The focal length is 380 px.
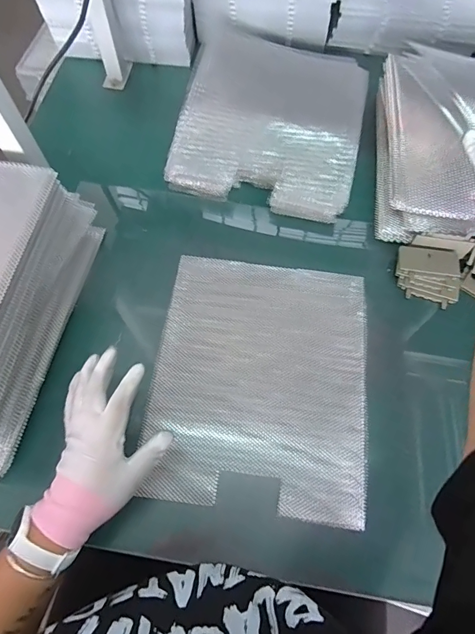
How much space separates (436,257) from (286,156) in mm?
272

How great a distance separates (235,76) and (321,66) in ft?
0.492

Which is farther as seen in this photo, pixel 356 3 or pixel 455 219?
pixel 356 3

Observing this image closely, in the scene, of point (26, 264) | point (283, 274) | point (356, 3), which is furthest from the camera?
point (356, 3)

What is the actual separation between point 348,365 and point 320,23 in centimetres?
64.1

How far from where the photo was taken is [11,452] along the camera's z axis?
445 mm

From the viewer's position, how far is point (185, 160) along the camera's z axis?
0.592m

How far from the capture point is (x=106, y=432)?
14.63 inches

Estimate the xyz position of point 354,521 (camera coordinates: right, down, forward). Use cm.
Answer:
(13.4, 23.4, 43.7)

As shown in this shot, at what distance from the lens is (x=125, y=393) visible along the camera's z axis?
38.0cm

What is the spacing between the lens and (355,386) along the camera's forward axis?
50.2 centimetres

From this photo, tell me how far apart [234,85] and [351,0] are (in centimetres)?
29.5

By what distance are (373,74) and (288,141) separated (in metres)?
0.278

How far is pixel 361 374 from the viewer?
0.508m

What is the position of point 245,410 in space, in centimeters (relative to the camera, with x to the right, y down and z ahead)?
(1.0, 12.0, 49.3)

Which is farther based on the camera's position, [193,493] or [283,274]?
[283,274]

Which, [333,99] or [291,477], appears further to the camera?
[333,99]

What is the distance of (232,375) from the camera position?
19.87 inches

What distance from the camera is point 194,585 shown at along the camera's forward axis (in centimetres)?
32.8

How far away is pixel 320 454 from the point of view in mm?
471

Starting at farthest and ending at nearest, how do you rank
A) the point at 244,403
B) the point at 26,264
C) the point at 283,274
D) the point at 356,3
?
the point at 356,3
the point at 283,274
the point at 244,403
the point at 26,264

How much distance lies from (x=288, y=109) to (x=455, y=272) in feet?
1.180

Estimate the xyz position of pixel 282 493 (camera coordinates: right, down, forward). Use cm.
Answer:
(5.3, 21.0, 45.6)
